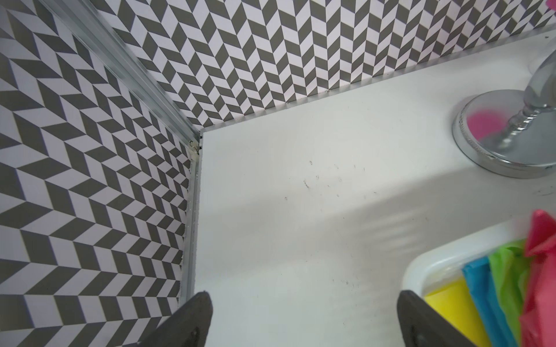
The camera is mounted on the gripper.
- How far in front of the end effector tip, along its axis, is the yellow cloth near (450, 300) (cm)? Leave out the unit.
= 8
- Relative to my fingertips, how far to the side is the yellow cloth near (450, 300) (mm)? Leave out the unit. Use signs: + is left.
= -191
